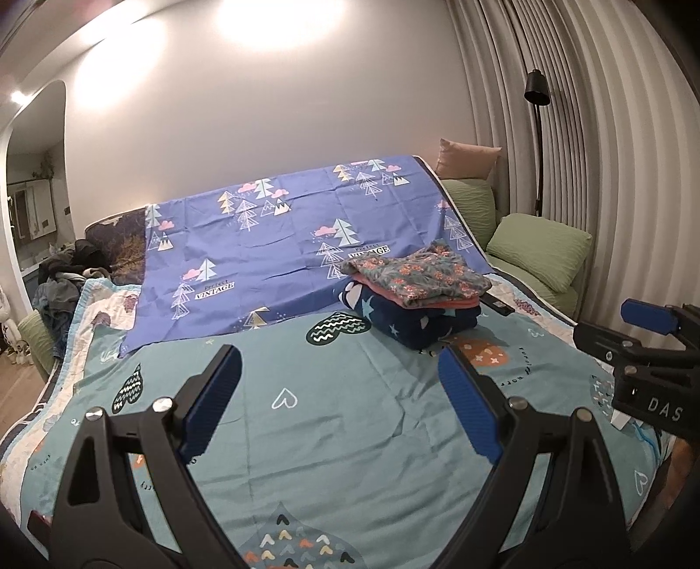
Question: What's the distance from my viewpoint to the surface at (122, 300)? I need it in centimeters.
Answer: 89.5 cm

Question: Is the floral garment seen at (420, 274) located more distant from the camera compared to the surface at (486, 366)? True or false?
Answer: True

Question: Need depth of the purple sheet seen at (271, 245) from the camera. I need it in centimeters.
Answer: 106.5 cm

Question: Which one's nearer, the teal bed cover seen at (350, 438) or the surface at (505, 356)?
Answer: The teal bed cover seen at (350, 438)

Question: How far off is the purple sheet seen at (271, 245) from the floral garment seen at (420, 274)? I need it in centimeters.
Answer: 72.2 cm

